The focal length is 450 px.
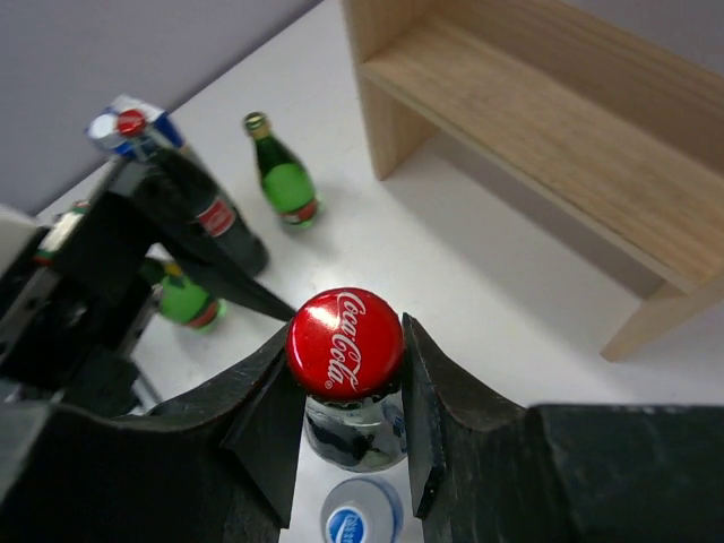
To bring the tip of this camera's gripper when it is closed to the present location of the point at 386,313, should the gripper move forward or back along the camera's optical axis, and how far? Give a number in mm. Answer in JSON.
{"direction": "back", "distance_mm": 40}

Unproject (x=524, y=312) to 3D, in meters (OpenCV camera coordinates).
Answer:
(0.192, 0.054, 0.556)

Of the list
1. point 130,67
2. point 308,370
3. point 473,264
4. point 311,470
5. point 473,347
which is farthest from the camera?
point 130,67

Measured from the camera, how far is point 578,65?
430 millimetres

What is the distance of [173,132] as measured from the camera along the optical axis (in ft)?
1.56

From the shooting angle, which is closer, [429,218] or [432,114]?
[432,114]

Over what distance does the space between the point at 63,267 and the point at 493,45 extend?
1.428 feet

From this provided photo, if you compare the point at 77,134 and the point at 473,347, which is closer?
the point at 473,347

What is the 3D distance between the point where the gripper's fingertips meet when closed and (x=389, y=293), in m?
0.44

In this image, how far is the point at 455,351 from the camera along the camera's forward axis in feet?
1.80

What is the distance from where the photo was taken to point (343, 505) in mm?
311

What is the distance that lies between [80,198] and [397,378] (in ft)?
2.60

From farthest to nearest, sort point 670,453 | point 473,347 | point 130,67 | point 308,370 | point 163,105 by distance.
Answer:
point 163,105, point 130,67, point 473,347, point 308,370, point 670,453

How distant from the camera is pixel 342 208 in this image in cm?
65.2

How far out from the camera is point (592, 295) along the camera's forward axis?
55.4 centimetres

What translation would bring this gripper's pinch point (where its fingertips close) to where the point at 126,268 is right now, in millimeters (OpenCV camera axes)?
(-119, -19, 76)

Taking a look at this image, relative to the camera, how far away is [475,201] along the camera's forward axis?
2.060 ft

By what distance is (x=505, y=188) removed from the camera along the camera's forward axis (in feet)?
2.07

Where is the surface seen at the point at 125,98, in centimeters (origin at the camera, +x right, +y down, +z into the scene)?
(-26.3, -18.3, 47.2)

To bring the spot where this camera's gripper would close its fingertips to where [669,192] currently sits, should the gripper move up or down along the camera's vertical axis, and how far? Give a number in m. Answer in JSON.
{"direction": "up", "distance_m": 0.082}

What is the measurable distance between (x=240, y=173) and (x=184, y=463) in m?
0.69

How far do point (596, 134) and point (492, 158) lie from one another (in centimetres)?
9.4

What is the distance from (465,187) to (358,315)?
0.56 m

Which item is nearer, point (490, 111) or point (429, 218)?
point (490, 111)

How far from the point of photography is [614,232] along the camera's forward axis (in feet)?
1.17

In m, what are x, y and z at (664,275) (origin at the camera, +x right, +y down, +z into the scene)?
(0.232, 0.005, 0.348)

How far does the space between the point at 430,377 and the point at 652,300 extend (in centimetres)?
51.3
